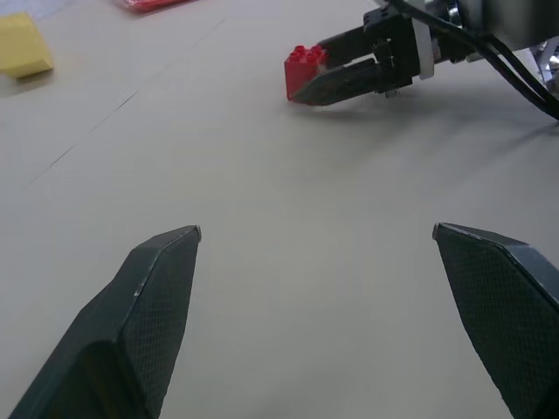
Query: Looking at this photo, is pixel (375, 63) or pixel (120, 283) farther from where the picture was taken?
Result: pixel (375, 63)
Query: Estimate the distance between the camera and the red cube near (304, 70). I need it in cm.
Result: 26.4
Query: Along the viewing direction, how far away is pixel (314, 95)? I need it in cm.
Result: 26.5
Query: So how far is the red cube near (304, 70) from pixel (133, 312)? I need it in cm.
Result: 24.4
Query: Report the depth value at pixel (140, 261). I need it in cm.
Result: 7.1
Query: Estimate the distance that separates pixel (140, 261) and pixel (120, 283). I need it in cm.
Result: 0.7
